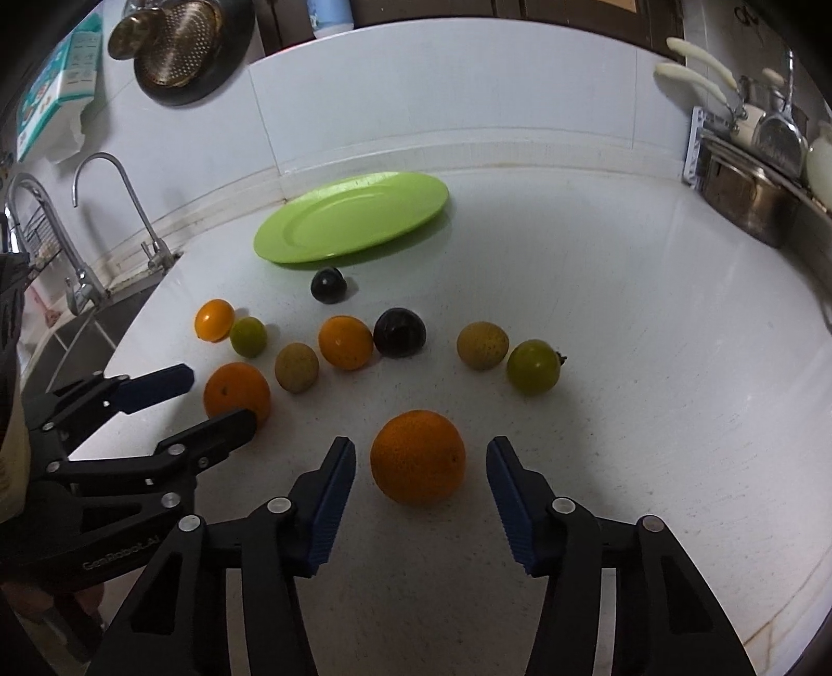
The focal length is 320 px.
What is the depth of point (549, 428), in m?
0.15
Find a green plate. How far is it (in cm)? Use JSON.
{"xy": [353, 215], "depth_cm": 32.9}
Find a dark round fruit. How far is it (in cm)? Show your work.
Position in the image: (400, 334)
Opposite edges: (373, 332), (426, 332)
Size in the image = 426 - 373 = 53 px
True size ≈ 3.0 cm
Depth = focal length * true size / size in the image = 320 * 3.0 / 53 = 18.1 cm
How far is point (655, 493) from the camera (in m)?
0.11
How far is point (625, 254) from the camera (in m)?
0.24
